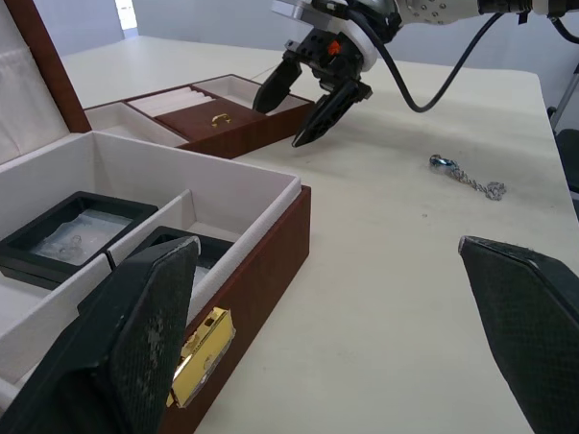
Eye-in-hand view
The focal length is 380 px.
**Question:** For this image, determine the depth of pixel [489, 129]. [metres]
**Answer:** The depth is 0.409 metres.

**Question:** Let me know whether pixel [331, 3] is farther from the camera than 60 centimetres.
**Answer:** nope

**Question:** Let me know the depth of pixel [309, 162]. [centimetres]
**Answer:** Estimated at 34.9 centimetres.

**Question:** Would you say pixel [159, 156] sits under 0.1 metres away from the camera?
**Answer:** nope

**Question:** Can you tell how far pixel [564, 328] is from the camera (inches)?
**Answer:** About 2.5 inches from the camera.

